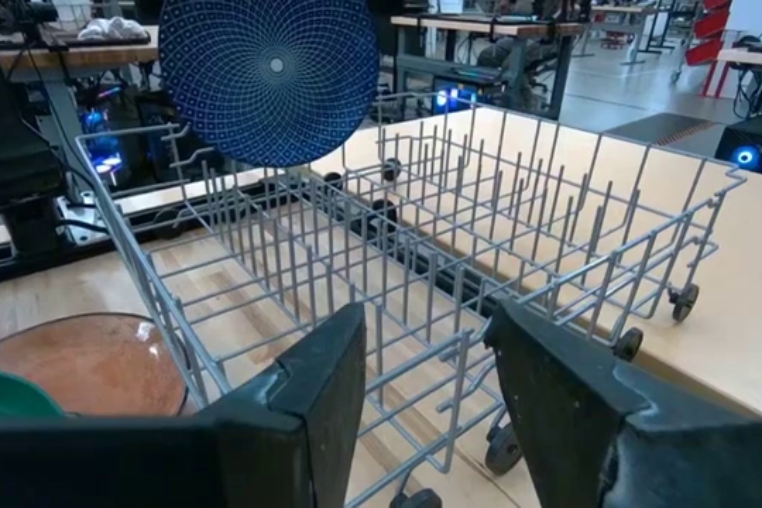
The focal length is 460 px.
Operator: For the gripper to line up with the plate at [270, 62], what vertical move in the tool frame is needed, in mm? Answer in a sentence.
Robot: For the arm to point straight at the plate at [270, 62], its up/down shift in the gripper's own frame is 72 mm up.
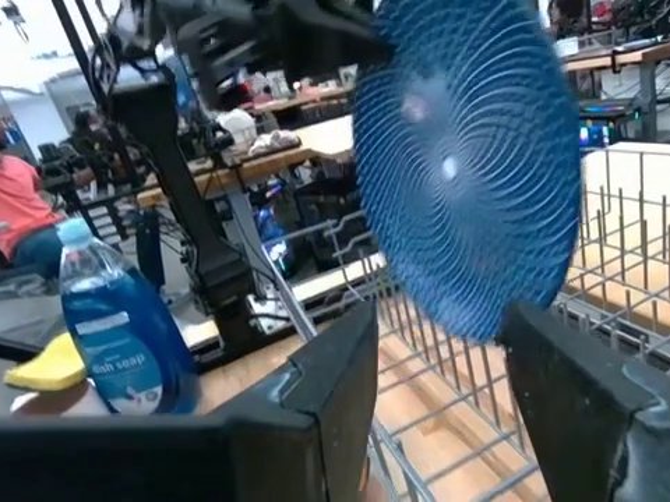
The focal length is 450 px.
Operator: For the gripper to line up with the plate at [466, 154], what vertical move in the tool frame is needed, in mm? Answer in a sentence.
Robot: For the arm to point straight at the plate at [466, 154], its up/down shift in the gripper's own frame is 14 mm up.
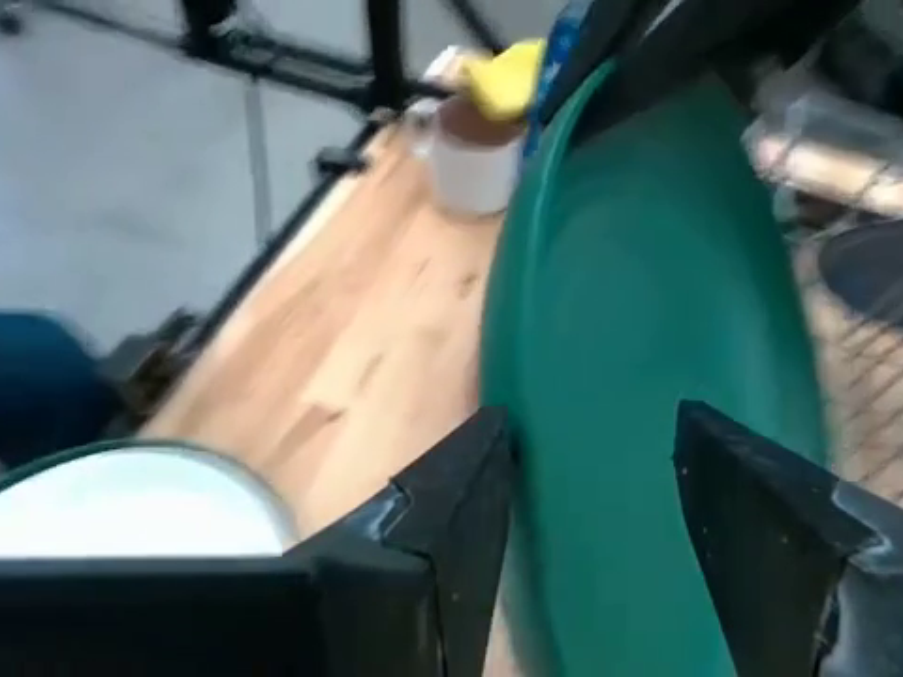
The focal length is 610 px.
Operator: For the gripper to line up with the white plate at [134, 501], what vertical move in the tool frame is needed, in mm? Answer in a sentence.
Robot: For the arm to point straight at the white plate at [134, 501], its up/down shift in the gripper's own frame is 198 mm down.
